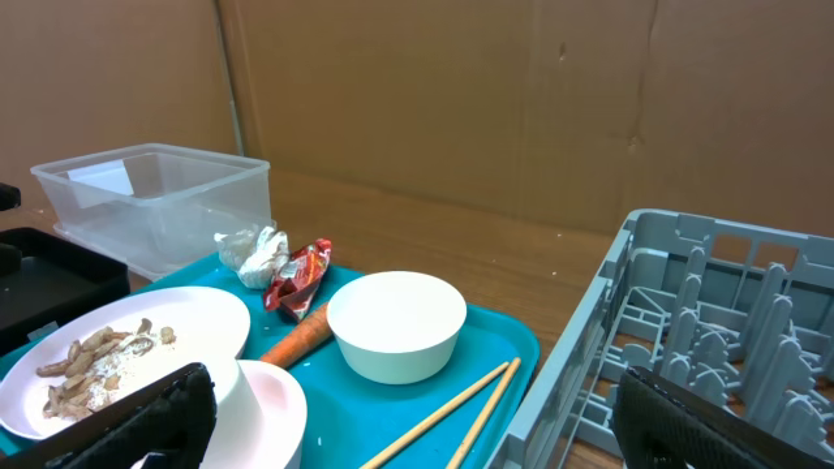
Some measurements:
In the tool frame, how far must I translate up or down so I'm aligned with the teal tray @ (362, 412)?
Down by 18.6 cm.

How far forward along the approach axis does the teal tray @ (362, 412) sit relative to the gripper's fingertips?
Roughly 16.3 cm.

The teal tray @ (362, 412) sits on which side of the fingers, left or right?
Left.

